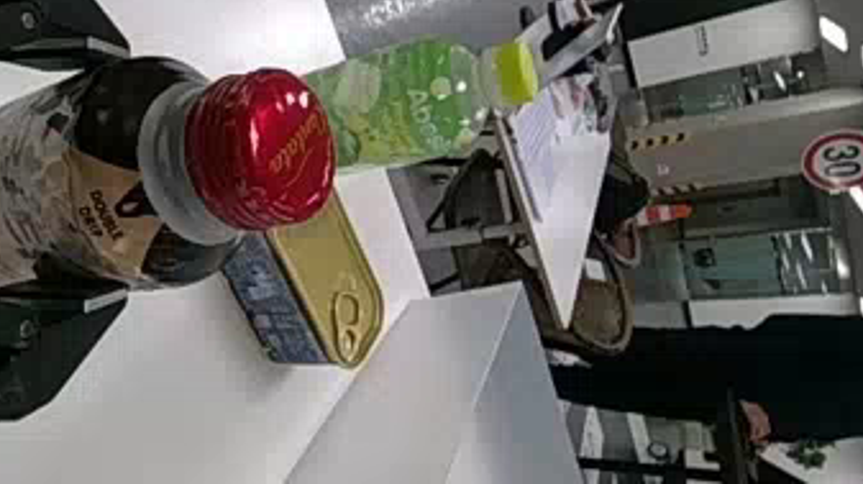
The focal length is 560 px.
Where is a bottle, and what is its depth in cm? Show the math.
Location: (408, 96)
Edge pixels: (413, 41), (439, 154)
Size in pixels = √((439 − 413)² + (154 − 41)²) = 116 px
Actual size ≈ 5.6 cm
Distance from the camera = focal length × actual size / size in pixels = 560 × 5.6 / 116 = 27.0 cm
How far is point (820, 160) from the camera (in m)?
3.973
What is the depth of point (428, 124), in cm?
26.4
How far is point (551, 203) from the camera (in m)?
1.240
